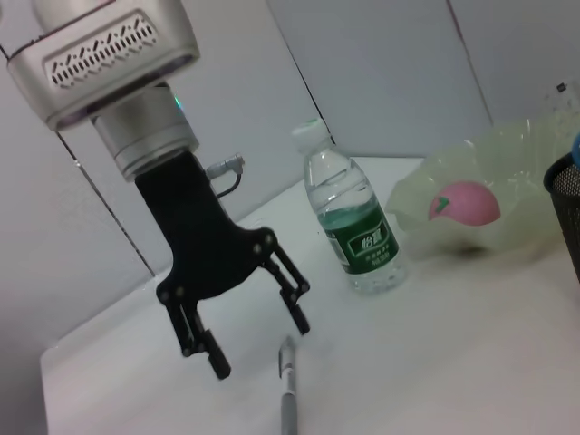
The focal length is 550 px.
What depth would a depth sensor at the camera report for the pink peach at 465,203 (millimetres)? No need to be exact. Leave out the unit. 509
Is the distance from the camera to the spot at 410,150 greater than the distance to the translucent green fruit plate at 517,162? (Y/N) Y
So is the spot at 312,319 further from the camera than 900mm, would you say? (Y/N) N
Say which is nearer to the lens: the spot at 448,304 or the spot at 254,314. spot at 448,304
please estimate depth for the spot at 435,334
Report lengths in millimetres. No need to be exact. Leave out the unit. 448
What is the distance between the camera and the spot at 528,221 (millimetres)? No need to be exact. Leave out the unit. 470
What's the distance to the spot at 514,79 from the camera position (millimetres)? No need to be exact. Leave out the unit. 601
